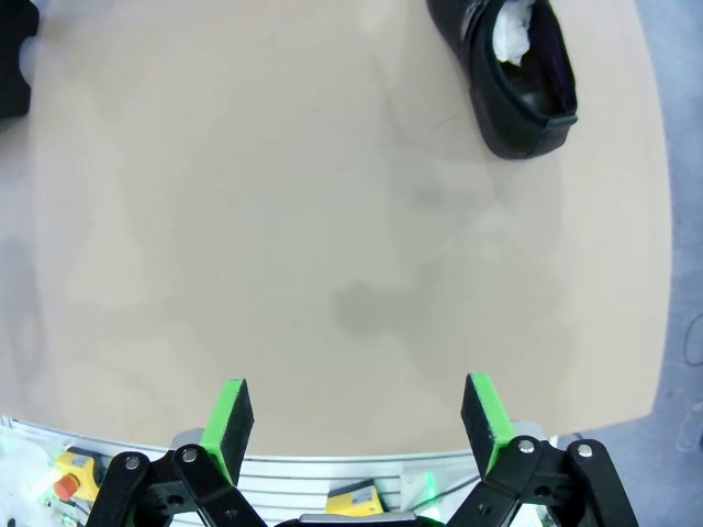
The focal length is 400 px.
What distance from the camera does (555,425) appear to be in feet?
1.191

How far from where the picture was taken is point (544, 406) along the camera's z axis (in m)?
0.362

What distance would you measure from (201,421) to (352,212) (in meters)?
0.263

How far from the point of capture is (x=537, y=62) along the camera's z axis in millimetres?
281

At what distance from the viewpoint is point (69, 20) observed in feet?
1.088

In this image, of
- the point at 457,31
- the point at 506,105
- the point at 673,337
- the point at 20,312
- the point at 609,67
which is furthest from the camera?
the point at 673,337

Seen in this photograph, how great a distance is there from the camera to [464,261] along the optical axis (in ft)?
1.144

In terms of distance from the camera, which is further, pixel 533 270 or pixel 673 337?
pixel 673 337

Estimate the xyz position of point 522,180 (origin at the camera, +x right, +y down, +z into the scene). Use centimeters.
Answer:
(15.8, -8.3, 33.9)

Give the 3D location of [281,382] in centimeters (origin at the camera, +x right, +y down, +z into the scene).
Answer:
(-6.7, 10.7, 36.8)

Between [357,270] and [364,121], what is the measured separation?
0.440ft

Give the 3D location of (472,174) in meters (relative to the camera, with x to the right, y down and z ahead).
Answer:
(0.109, -0.087, 0.340)

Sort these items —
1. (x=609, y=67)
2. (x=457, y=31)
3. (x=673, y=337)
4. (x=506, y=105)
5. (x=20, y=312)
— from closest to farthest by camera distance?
(x=506, y=105) → (x=457, y=31) → (x=609, y=67) → (x=20, y=312) → (x=673, y=337)

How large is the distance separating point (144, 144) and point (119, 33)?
149 millimetres

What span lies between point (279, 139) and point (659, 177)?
1.307 feet

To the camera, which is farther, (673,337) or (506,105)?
(673,337)

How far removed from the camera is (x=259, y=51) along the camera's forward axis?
0.334m

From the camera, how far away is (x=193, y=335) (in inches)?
14.41

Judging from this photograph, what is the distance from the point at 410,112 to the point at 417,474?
0.472 metres

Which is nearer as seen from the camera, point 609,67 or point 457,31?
point 457,31

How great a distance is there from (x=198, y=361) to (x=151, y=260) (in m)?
0.111

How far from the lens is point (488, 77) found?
0.868ft

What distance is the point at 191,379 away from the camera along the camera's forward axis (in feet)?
1.219
